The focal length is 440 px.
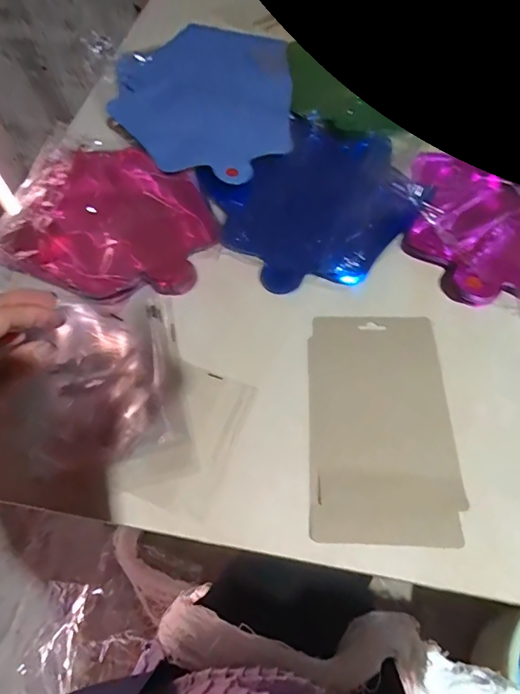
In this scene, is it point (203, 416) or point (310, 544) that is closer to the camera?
point (310, 544)

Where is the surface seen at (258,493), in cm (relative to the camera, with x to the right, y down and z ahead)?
(-0.1, 11.7, 35.3)

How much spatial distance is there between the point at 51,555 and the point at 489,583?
107.7 centimetres

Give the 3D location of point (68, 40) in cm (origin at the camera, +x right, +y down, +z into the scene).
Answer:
(-39.5, -63.2, 91.1)

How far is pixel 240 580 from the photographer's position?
512 mm

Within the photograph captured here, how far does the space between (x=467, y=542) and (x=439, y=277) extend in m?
0.253

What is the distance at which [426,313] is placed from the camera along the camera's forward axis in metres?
0.439

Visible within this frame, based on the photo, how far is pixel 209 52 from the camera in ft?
2.163

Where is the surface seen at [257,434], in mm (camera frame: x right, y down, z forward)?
(-2, 75, 377)

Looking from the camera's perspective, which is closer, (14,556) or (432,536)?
(432,536)

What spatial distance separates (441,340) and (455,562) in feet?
0.631

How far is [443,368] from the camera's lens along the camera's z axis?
40.4 centimetres

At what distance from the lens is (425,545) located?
0.333m

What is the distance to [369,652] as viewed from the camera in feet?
1.606

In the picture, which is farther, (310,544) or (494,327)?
(494,327)

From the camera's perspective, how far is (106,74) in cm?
65.8

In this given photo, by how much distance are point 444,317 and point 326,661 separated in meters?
0.383

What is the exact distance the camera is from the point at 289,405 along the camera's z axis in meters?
0.390

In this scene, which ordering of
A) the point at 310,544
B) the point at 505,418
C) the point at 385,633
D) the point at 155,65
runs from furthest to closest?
the point at 155,65, the point at 385,633, the point at 505,418, the point at 310,544

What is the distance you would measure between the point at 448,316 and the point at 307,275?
14.5 centimetres

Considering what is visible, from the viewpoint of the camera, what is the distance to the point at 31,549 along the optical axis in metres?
1.103

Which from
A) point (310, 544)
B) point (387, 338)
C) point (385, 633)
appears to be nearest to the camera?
point (310, 544)

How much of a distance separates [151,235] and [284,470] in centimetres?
27.7
